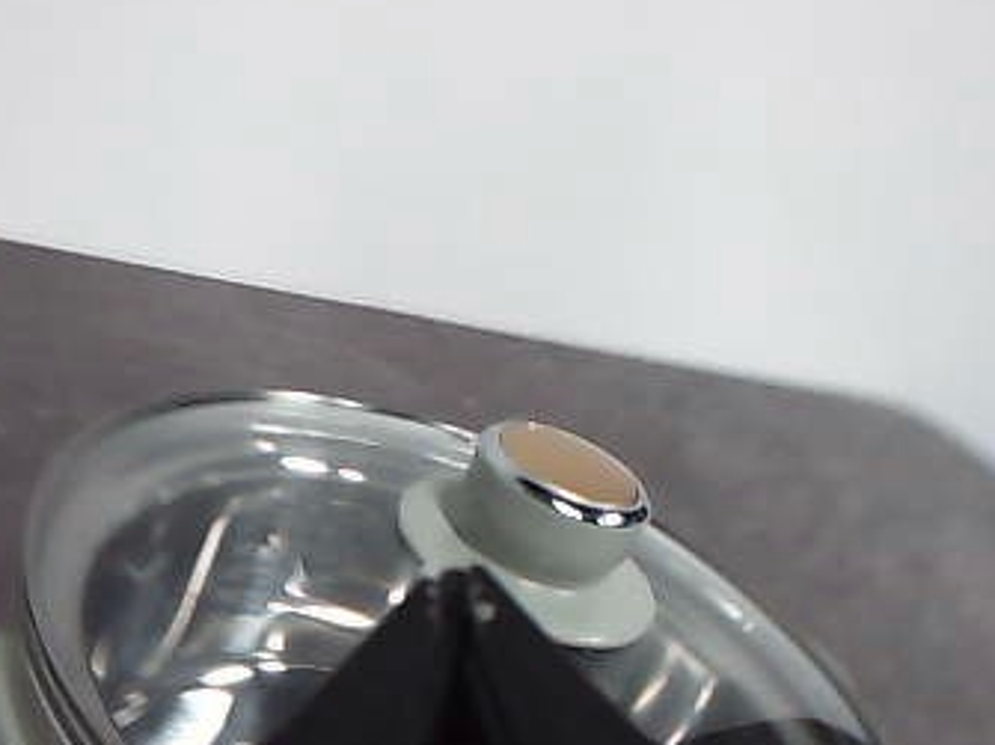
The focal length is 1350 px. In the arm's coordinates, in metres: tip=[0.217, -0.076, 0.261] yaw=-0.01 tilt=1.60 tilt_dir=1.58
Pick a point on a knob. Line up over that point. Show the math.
Knob: at (553, 506)
Spot straight below the gripper: below the image
Gap right in the image ≈ 0.046 m
Gap up in the image ≈ 0.171 m
Image right, in the arm's axes = (cos(yaw), sin(yaw)) = (cos(-0.01), sin(-0.01)) = (1.000, -0.010)
Image up, in the arm's axes = (-sin(yaw), cos(yaw)) = (0.010, 1.000)
Move = gap right · image right + gap up · image up = 0.046 · (1.000, -0.010) + 0.171 · (0.010, 1.000) = (0.048, 0.171) m
Target = tip + move = (0.217, -0.076) + (0.048, 0.171) = (0.265, 0.095) m
Length of the move = √(0.048² + 0.171²) = 0.178 m
Lined up to begin with (within 0.02 m)? 0.178 ≥ 0.02, so no
